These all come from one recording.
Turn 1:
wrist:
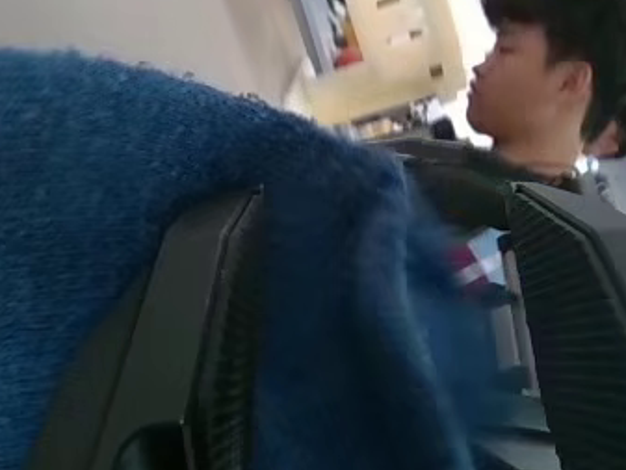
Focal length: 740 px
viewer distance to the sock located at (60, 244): 8.9 cm
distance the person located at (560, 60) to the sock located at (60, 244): 89.2 cm
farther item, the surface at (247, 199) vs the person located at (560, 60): the person located at (560, 60)
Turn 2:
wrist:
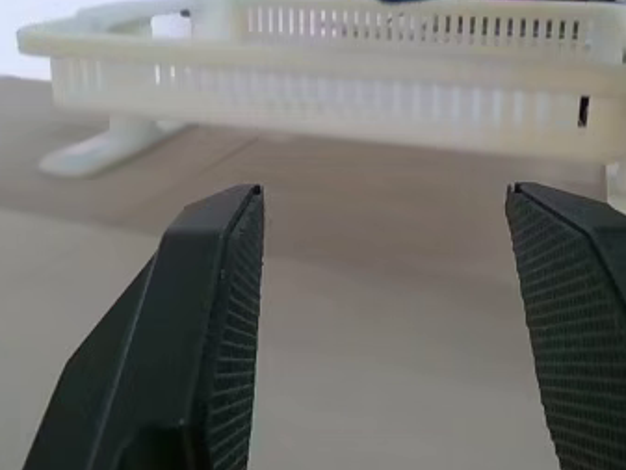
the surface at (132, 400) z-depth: 6.3 cm
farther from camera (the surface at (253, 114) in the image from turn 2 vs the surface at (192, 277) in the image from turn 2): the surface at (253, 114) in the image from turn 2
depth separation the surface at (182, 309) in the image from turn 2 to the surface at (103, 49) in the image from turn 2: 31.7 cm
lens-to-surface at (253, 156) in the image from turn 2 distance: 50.2 cm
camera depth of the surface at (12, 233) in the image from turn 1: 8.7 cm
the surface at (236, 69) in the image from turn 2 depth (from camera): 36.0 cm
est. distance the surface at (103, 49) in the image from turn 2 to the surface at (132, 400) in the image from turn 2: 35.7 cm
